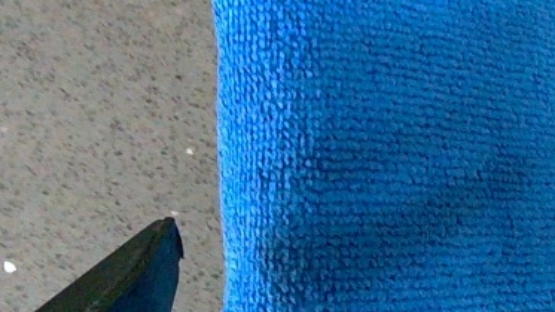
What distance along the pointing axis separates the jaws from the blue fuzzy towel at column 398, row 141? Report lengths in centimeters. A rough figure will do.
3 cm
